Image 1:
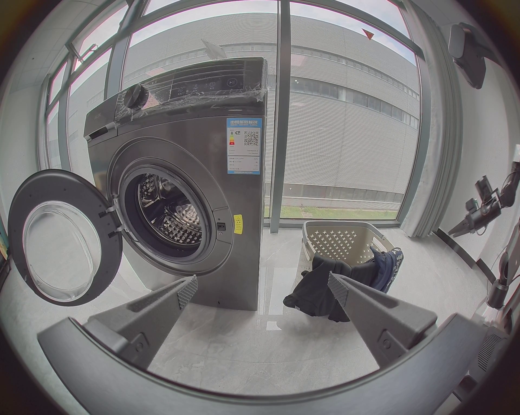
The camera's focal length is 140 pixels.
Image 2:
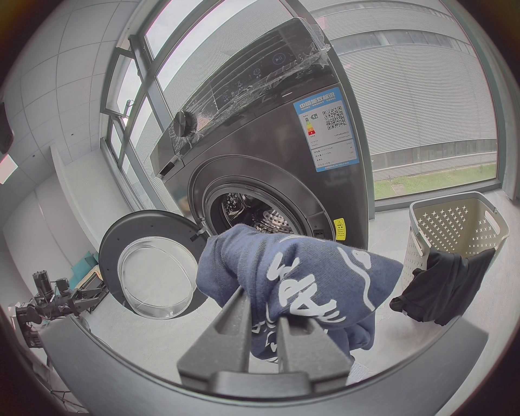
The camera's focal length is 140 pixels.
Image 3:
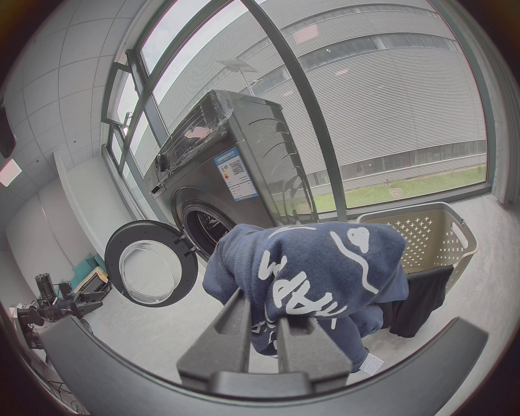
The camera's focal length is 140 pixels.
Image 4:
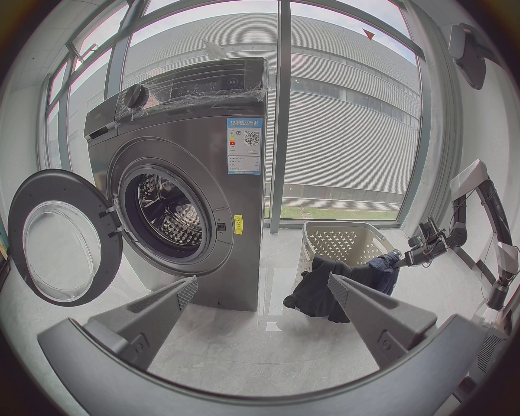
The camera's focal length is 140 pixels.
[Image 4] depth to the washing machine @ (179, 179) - 0.29 m
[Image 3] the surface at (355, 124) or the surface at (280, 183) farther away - The surface at (355, 124)
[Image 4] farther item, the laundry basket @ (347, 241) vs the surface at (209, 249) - The laundry basket @ (347, 241)
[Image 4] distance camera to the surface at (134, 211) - 0.38 m
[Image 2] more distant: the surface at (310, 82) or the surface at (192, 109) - The surface at (192, 109)
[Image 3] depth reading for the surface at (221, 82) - 0.85 m
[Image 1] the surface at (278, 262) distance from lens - 0.84 m
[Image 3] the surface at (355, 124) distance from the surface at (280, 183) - 0.78 m
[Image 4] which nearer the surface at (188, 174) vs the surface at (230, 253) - The surface at (188, 174)
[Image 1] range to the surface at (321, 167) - 1.04 m
